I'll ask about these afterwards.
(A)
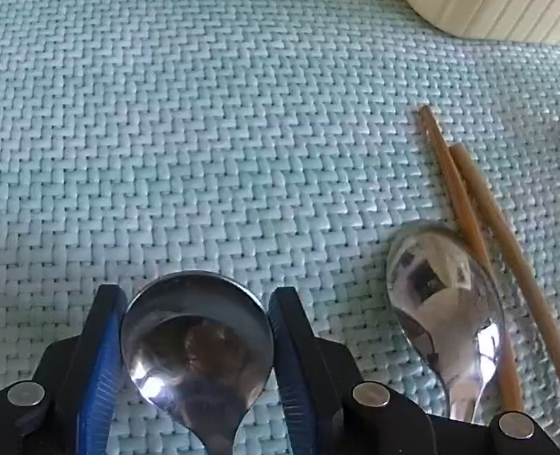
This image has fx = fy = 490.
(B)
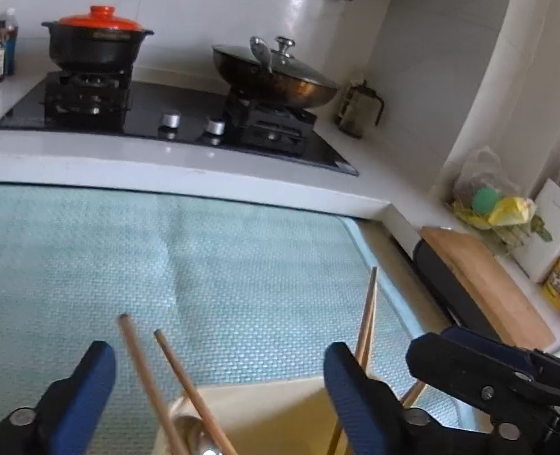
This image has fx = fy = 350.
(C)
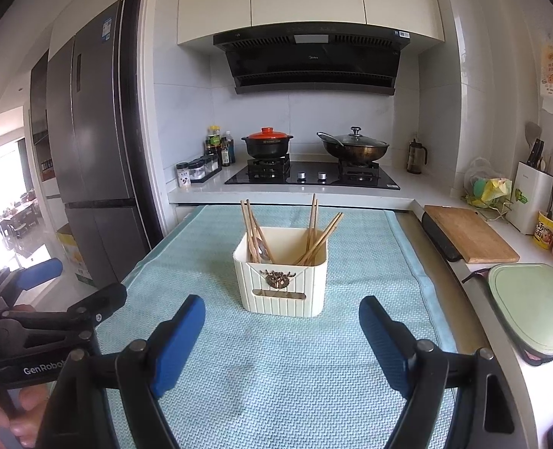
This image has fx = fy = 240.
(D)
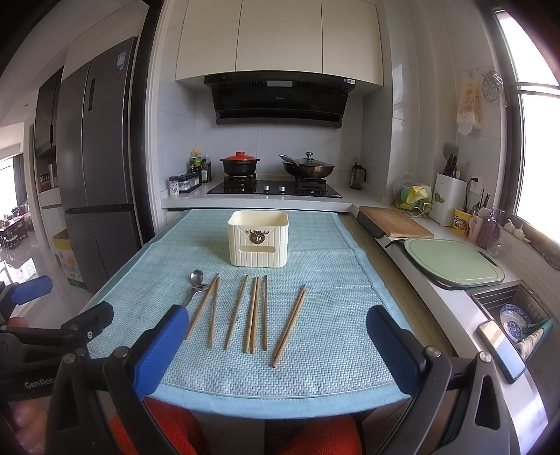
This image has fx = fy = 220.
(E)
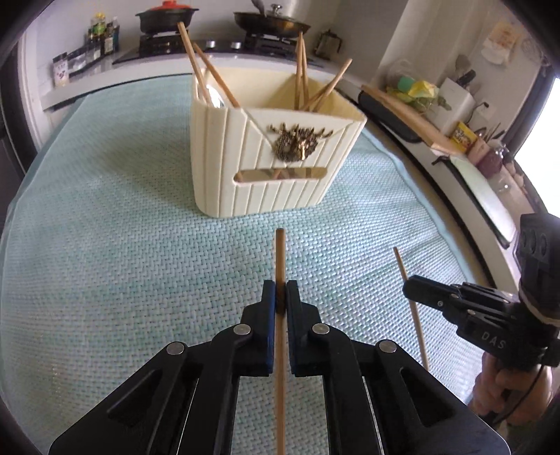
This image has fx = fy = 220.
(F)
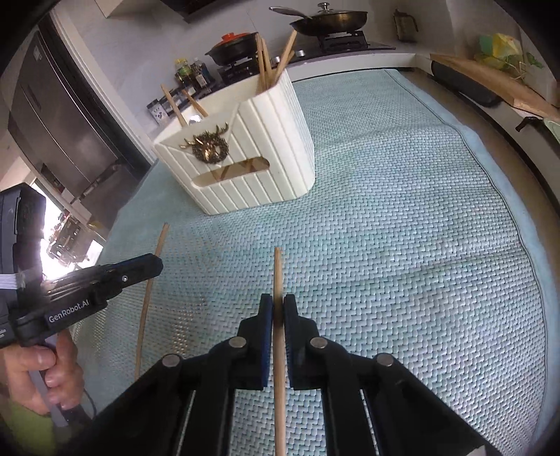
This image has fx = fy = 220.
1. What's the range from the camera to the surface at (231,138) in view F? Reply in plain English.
Approximately 176 millimetres.
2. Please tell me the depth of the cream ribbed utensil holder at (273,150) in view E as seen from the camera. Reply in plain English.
Close to 170 millimetres.
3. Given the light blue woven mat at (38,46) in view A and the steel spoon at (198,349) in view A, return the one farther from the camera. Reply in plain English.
The farther one is the light blue woven mat.
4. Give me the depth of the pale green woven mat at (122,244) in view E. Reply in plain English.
Somewhere near 178 millimetres.
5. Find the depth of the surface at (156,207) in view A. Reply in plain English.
Close to 154 millimetres.
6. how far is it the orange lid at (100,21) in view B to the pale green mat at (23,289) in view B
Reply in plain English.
Roughly 549 millimetres in a straight line.
